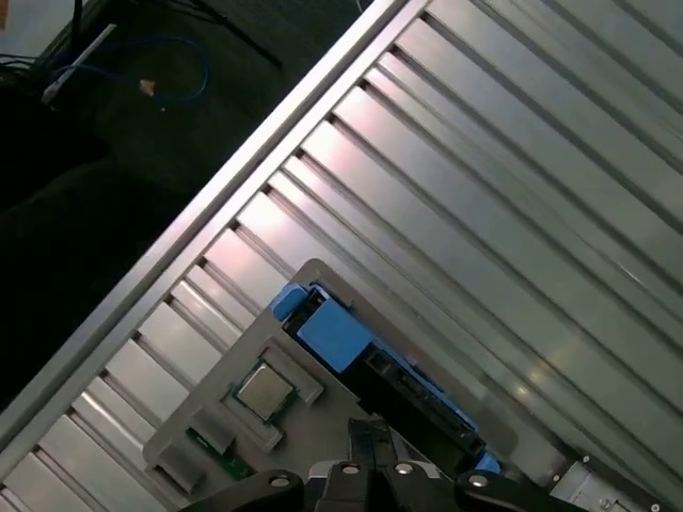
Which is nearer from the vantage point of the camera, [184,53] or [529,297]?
[529,297]

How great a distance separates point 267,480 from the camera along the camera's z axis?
0.344ft

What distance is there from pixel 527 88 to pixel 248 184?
9.66 inches

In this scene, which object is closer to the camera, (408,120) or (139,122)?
(408,120)

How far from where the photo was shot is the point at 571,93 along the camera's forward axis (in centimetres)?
34.8

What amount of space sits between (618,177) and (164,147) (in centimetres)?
115.2

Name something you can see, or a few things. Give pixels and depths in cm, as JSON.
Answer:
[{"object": "disk", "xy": [339, 335], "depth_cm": 18.0}]

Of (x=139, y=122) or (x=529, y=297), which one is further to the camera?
(x=139, y=122)

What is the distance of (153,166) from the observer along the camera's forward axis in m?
1.193

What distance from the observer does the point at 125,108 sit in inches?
47.49

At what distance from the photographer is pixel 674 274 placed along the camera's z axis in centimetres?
33.7

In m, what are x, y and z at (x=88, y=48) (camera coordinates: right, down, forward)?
(-0.593, -0.497, 0.975)

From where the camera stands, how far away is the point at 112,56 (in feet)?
3.956

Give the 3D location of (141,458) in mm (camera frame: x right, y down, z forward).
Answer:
(-158, 156, 329)

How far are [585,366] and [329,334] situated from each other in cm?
25.8

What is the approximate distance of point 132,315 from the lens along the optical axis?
0.339 m

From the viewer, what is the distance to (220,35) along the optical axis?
1.223 m

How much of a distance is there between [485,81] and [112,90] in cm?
121.3
